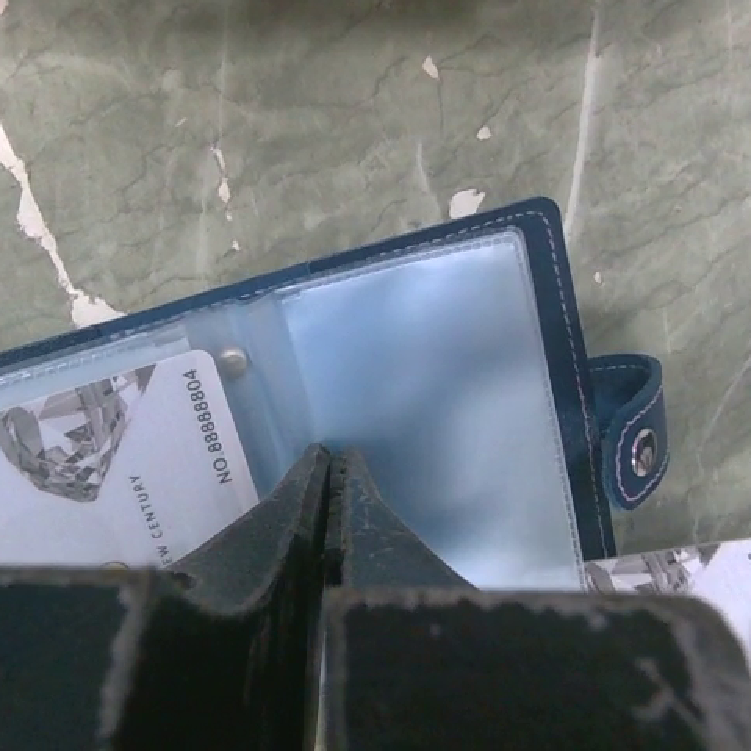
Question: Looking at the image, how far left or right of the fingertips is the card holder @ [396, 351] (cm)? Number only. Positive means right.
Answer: 1.4

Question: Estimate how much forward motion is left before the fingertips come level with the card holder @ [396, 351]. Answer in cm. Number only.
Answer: 1.4

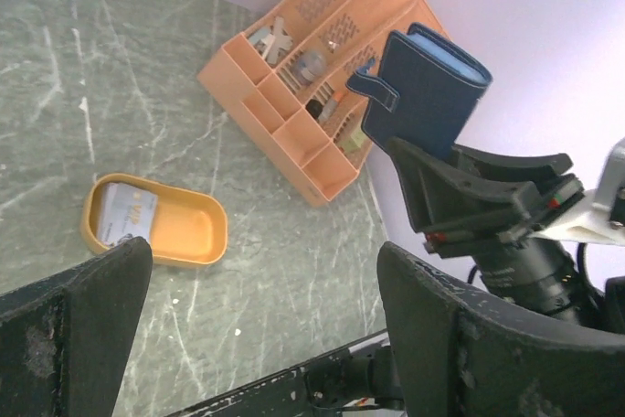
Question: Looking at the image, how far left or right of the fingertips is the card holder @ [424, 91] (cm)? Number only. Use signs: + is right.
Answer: 10.6

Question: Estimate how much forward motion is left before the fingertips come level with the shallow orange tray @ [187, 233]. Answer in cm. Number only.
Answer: 24.3

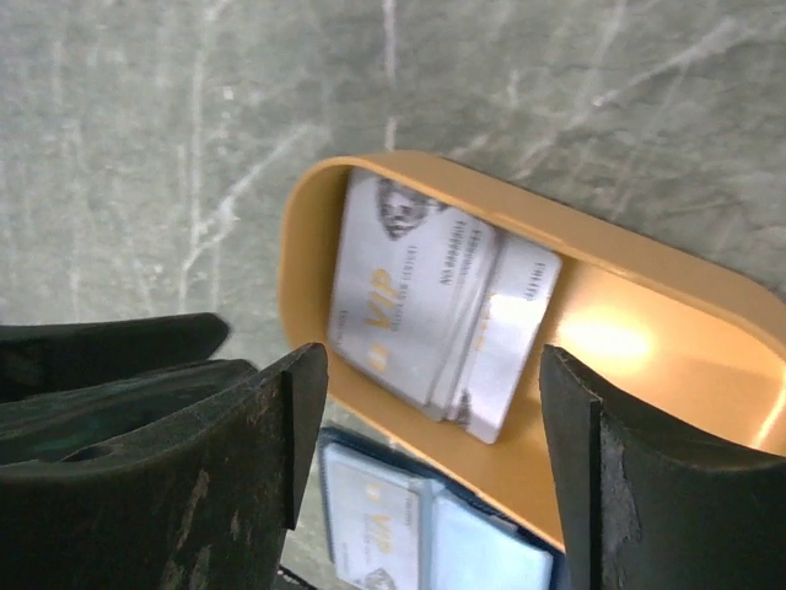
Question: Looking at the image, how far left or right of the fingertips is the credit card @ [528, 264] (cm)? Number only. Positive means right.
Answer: 3.1

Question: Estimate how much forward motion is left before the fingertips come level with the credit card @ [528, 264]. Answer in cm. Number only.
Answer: 4.0

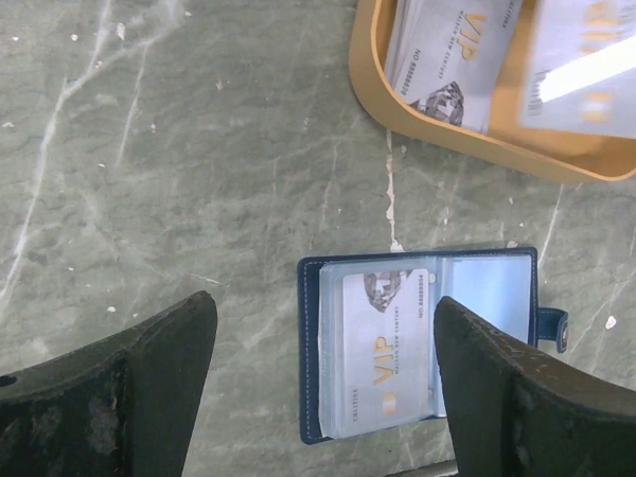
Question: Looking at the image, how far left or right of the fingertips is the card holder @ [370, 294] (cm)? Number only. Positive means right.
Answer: 2.1

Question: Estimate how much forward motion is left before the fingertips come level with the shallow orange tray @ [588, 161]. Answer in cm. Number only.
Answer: 14.3

